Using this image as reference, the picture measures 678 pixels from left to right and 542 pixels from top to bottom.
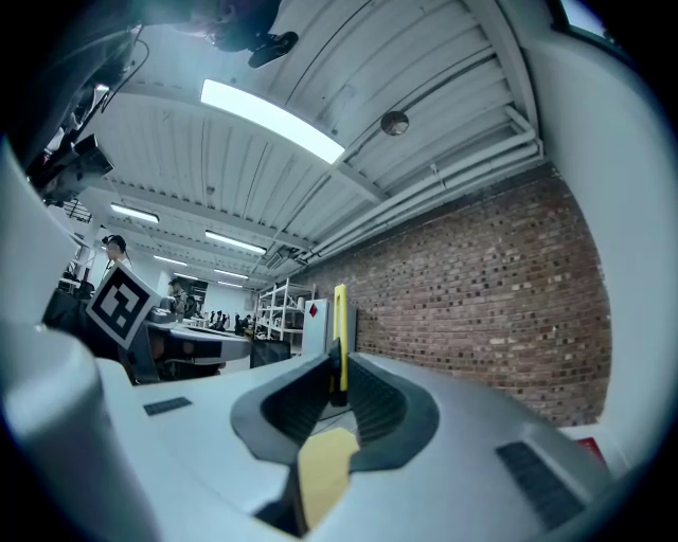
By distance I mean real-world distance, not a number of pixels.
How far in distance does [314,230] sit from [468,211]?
7.683 ft

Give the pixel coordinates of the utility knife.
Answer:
(340, 330)

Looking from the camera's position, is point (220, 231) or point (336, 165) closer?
point (336, 165)

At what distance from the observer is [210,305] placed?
423.6 centimetres

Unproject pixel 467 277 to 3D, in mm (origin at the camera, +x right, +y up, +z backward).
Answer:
(1115, -40, -1208)

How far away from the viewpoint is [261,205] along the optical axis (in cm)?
213.8

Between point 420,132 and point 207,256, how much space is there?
544.4 centimetres

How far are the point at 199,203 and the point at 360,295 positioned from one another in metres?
2.932

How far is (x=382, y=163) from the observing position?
1477 millimetres

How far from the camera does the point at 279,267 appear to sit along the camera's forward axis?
4.042 meters

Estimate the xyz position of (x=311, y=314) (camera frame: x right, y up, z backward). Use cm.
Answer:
(-37.7, -52.0, -194.3)

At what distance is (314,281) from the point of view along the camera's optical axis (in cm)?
331.2

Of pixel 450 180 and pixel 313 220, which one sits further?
pixel 313 220

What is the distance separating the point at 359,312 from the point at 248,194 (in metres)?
2.252

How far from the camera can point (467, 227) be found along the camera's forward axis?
127.1 cm

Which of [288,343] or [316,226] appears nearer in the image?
[288,343]

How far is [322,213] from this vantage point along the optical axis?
2355 millimetres

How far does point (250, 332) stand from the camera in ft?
13.529
